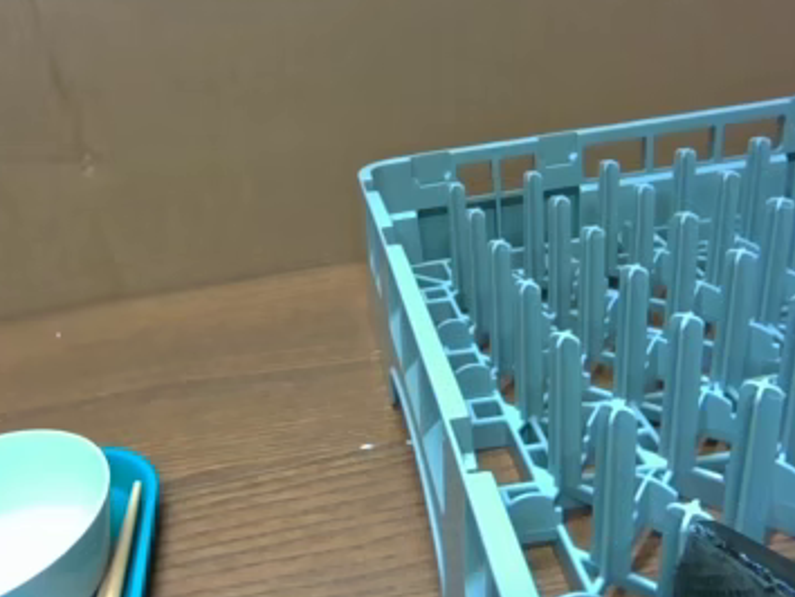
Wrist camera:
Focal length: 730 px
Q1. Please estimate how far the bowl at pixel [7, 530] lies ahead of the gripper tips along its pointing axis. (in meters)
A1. 0.212 m

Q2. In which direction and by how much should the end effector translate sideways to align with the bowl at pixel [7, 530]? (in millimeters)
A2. Left 162 mm

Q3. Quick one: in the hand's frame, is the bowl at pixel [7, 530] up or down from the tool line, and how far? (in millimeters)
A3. Down 194 mm

